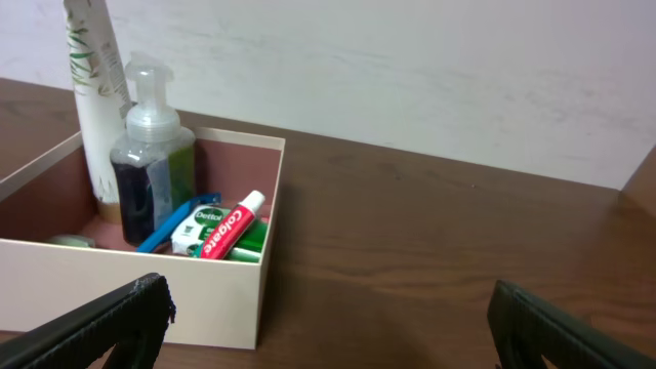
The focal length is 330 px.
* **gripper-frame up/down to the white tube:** 0.8 inches up
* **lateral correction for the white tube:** Left
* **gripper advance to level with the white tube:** 7.7 inches
